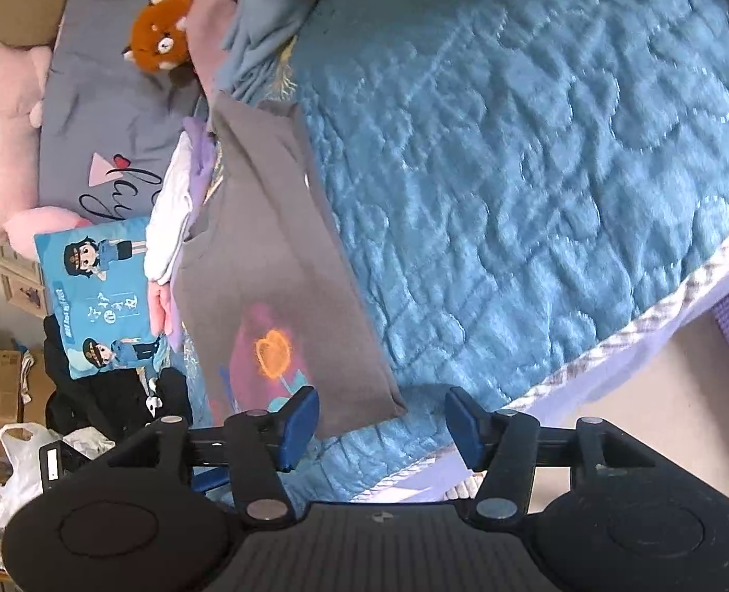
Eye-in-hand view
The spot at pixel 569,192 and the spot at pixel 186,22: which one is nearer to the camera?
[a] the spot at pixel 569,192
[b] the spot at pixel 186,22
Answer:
a
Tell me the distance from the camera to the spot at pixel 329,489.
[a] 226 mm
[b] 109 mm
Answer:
a
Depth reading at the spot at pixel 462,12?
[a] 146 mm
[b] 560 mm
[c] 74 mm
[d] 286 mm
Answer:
a
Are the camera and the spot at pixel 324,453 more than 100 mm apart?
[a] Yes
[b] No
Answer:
a
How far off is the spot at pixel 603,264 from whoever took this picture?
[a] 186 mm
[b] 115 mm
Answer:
b
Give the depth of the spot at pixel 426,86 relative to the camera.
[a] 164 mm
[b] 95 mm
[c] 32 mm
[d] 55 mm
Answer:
a
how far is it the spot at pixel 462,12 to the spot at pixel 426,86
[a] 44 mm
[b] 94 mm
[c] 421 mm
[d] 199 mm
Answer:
a
